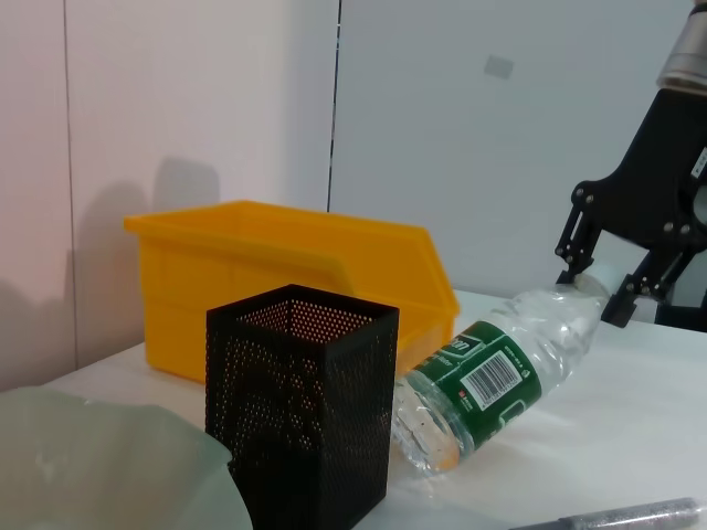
What distance separates the point at (387, 263) from the camera?

20.9 inches

Find the distance between the point at (536, 491) and the point at (194, 151).

16.5 inches

What's the depth of the point at (341, 322) in this frame?

14.4 inches

Would you say the point at (118, 373) or the point at (422, 19) is farther from the camera?

The point at (422, 19)

i need the depth for the point at (536, 491)

15.3 inches

